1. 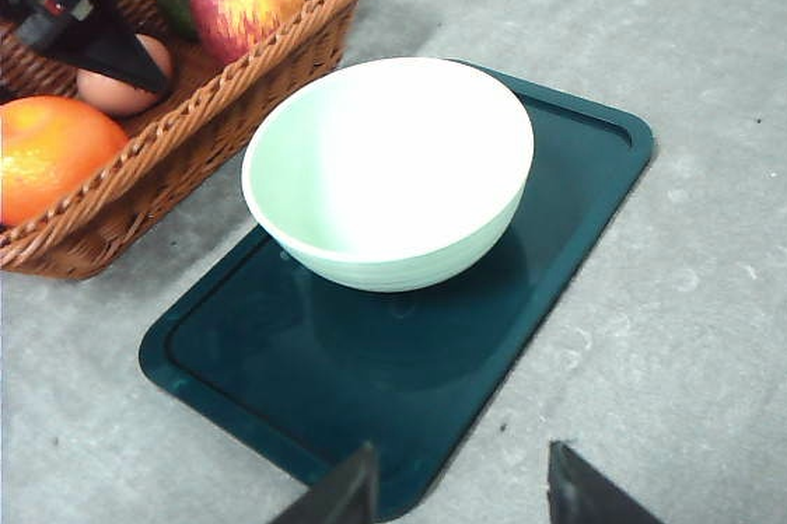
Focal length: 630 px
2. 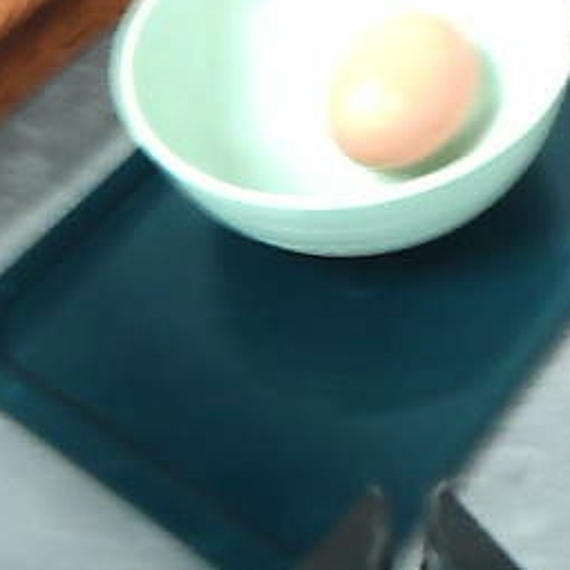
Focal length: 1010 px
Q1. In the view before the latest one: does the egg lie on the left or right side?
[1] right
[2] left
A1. [2] left

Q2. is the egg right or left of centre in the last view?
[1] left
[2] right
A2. [2] right

